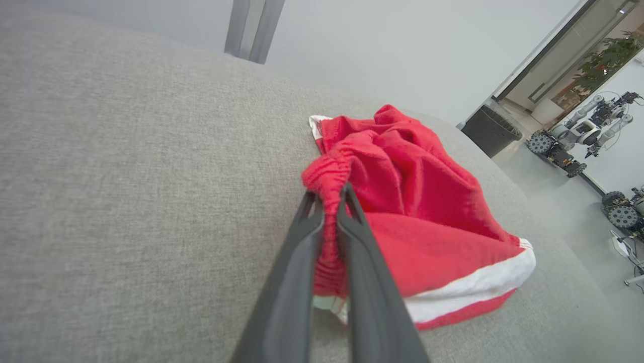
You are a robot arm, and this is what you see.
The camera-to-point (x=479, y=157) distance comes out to 48.8 centimetres.
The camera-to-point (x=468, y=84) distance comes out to 92.4 centimetres.
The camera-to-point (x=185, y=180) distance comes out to 14.9 centimetres.
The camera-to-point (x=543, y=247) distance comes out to 33.3 centimetres.
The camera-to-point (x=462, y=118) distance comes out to 108.4 centimetres.
